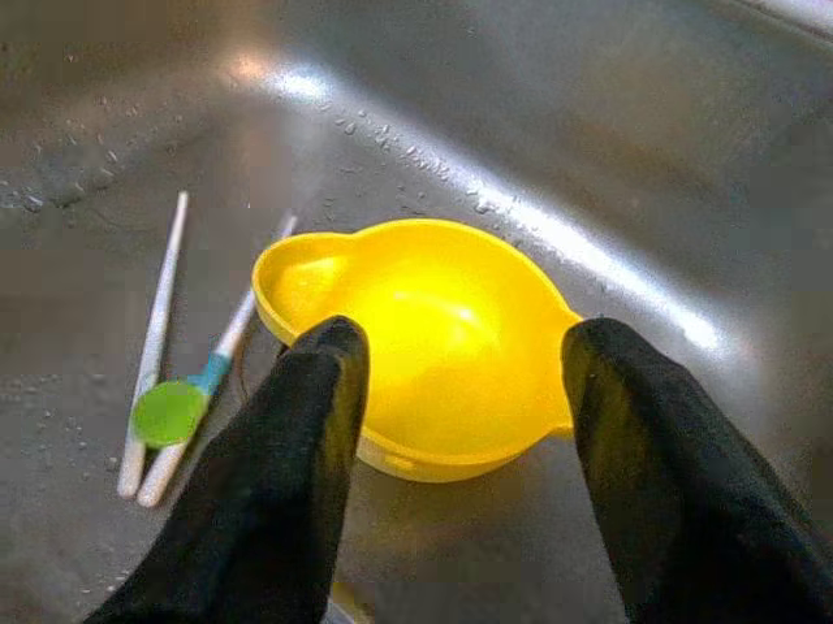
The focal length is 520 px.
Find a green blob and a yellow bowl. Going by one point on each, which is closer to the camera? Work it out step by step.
Green blob: at (169, 410), depth: about 19.1 cm
Yellow bowl: at (464, 321), depth: about 23.2 cm
Compare the depths: 19.1 < 23.2
Closer: green blob
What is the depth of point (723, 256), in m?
0.235
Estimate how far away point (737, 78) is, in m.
0.195
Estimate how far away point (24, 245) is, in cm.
21.9
